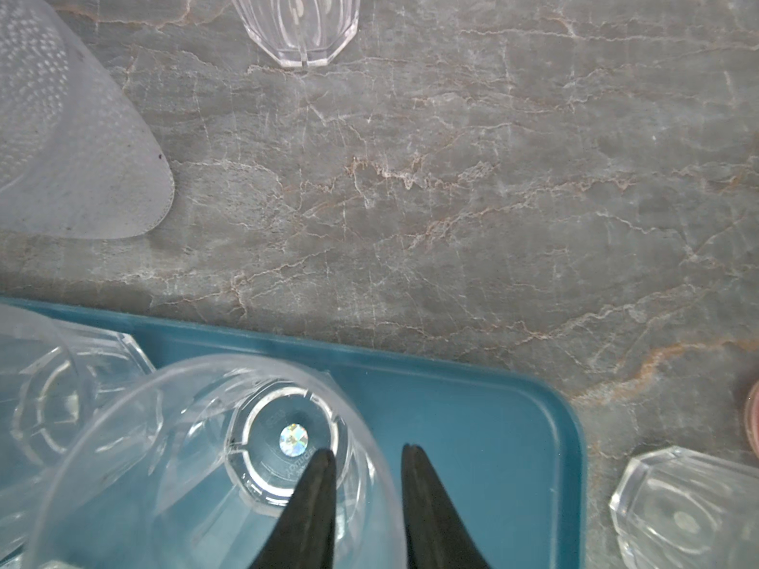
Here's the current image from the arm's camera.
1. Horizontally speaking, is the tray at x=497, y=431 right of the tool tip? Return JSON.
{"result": true}
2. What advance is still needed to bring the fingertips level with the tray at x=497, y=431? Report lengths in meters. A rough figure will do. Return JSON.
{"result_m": 0.05}
